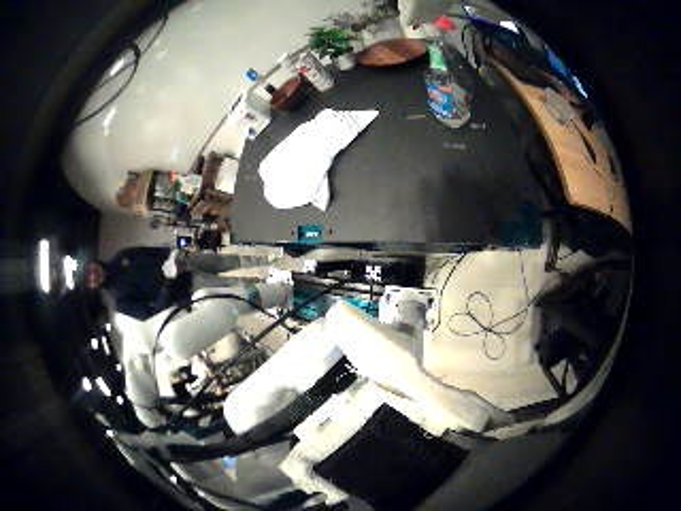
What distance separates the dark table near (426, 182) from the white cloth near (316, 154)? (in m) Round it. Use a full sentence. The direct distance between the dark table near (426, 182) and the white cloth near (316, 154) works out to 0.29 metres.
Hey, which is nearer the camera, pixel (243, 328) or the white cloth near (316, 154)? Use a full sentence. Of pixel (243, 328) and the white cloth near (316, 154), the lower depth value goes to the white cloth near (316, 154).
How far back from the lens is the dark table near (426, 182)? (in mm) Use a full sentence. The distance from the camera to the dark table near (426, 182) is 297 millimetres.
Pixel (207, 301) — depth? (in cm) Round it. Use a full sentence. In this image, the depth of pixel (207, 301) is roughly 30 centimetres.
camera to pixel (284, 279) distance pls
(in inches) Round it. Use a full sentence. From where the picture was taken, pixel (284, 279) is about 23 inches away.
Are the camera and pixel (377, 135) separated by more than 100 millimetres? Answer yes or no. Yes
